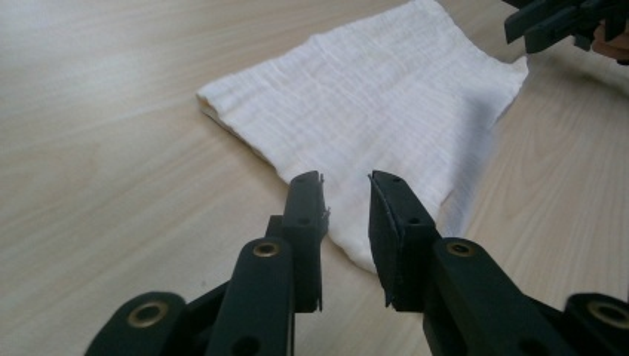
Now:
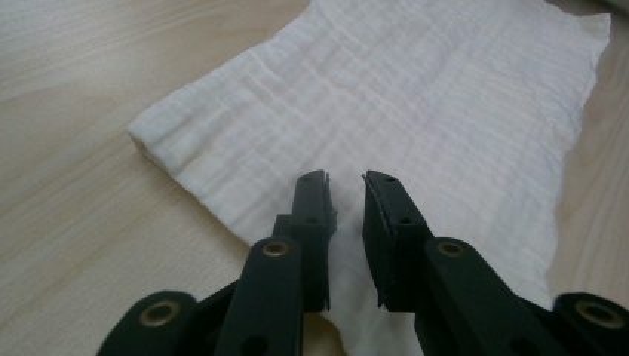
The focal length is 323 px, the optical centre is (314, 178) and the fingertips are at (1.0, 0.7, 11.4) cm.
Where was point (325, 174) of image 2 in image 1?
[319, 175]
